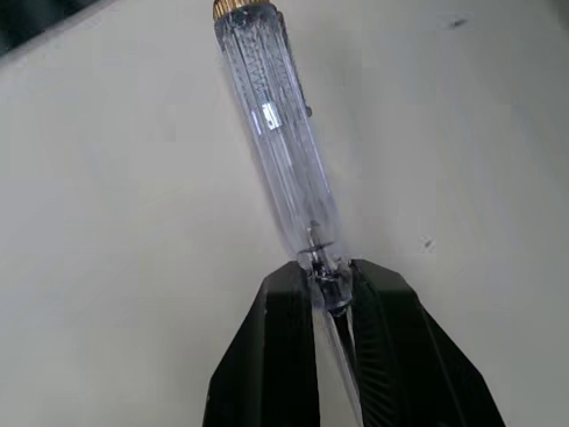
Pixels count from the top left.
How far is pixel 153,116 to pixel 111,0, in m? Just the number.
0.031
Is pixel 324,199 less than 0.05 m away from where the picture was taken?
nope
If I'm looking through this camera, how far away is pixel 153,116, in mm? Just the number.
106
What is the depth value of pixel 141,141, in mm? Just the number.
105
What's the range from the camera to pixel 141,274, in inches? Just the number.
4.0
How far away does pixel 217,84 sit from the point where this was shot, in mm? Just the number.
105
